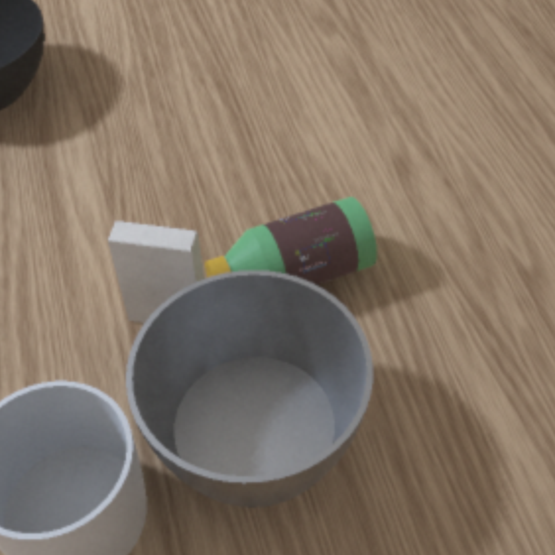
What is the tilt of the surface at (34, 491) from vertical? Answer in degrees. 90
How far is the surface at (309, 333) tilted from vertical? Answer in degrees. 15
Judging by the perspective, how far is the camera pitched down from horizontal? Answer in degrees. 52
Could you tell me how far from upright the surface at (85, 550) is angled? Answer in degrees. 1
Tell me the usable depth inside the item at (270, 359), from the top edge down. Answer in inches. 2.9
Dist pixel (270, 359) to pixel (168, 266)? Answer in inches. 4.0
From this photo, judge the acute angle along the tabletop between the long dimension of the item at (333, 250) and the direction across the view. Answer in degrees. 22
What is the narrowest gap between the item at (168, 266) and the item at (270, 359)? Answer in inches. 0.5
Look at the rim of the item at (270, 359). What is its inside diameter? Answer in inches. 5.6
